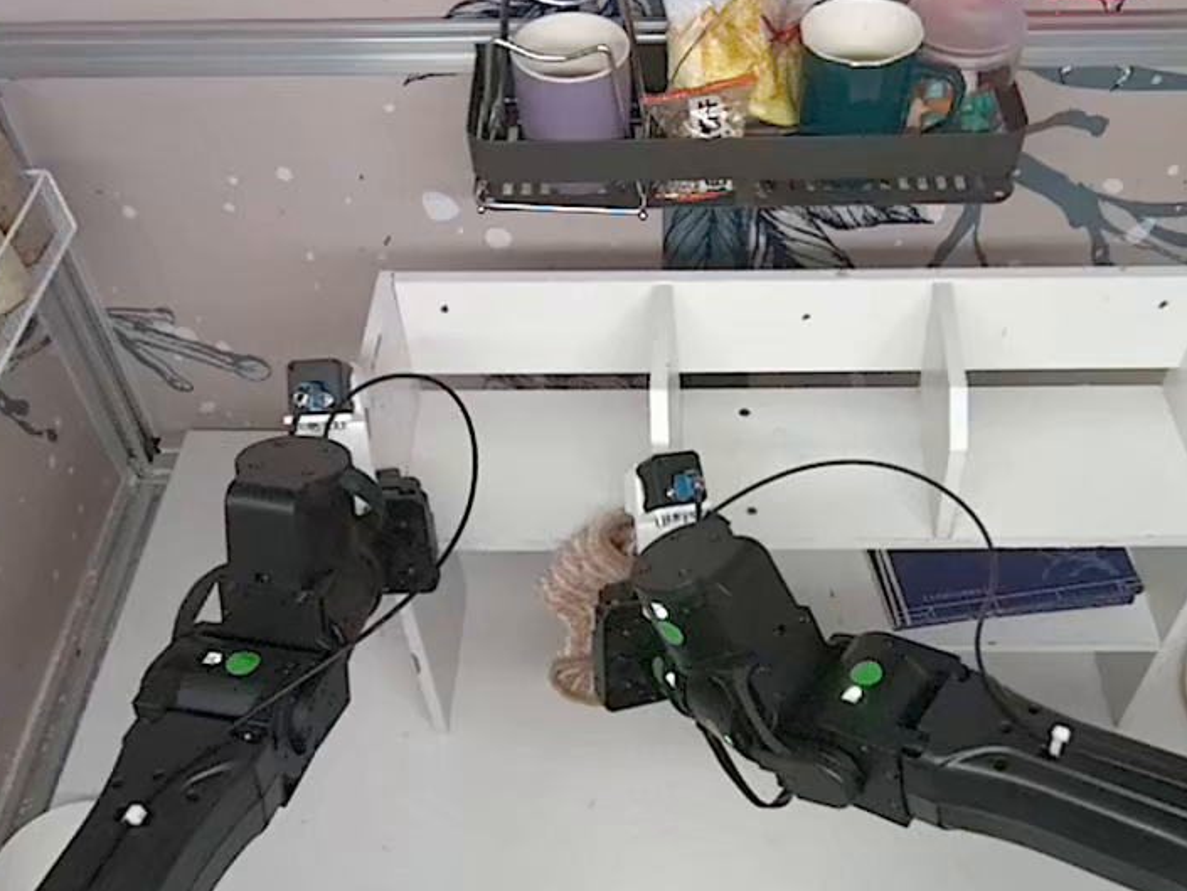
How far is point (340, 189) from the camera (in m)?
1.09
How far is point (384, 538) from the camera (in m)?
0.72
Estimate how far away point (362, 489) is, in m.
0.62
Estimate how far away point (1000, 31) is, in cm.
85.7
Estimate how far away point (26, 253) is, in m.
0.89
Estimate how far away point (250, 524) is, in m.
0.59
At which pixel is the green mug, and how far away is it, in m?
(862, 68), 0.817 m
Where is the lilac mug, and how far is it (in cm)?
(571, 68), 81.6 cm
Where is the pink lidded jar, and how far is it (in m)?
(975, 32), 0.857 m
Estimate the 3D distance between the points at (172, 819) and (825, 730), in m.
0.29
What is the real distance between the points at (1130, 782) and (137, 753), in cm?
42.7
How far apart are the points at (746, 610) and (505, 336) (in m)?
0.36
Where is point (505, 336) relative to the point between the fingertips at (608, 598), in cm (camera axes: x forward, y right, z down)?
5.8, -7.5, -18.3
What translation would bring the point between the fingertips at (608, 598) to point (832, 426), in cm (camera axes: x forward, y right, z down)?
8.8, 16.0, -12.1
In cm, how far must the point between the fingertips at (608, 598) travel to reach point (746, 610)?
23.4
